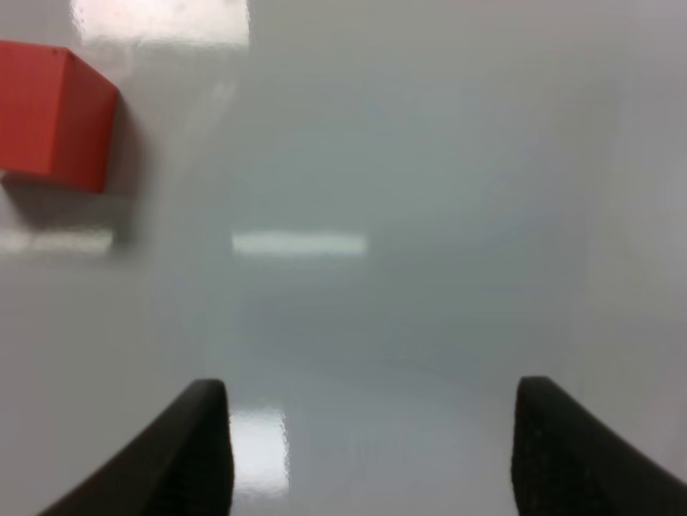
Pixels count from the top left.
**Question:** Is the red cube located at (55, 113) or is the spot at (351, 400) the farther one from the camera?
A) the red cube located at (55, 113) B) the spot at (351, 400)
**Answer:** B)

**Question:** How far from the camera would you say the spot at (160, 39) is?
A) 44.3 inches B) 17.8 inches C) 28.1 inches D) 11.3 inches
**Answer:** C)

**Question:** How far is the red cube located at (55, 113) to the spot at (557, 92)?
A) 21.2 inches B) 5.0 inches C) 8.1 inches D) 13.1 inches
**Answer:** A)

